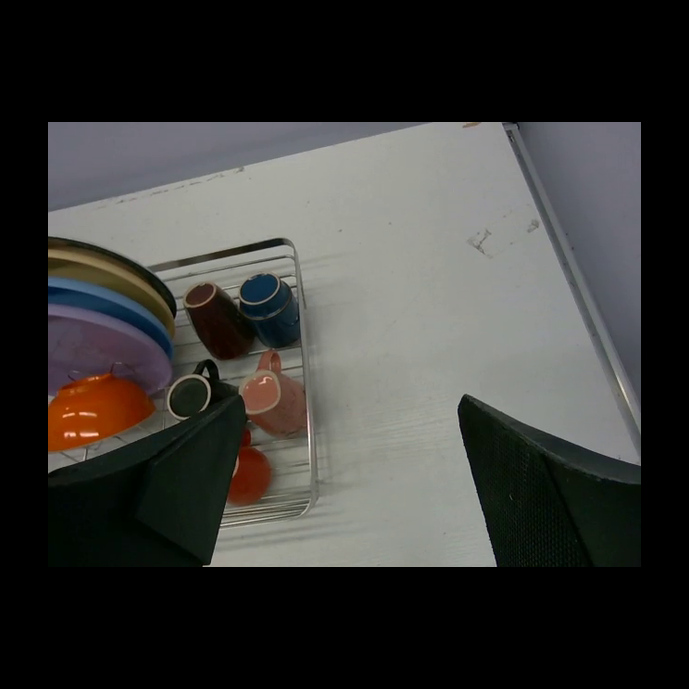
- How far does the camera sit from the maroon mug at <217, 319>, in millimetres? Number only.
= 416
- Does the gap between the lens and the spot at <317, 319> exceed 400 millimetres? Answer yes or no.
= yes
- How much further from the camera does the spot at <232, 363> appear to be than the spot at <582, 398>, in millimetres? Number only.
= 81
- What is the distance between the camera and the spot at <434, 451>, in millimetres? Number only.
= 419
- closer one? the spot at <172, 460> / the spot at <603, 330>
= spot at <172, 460>
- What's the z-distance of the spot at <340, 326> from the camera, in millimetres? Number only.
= 493
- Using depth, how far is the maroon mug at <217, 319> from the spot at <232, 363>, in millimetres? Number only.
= 96
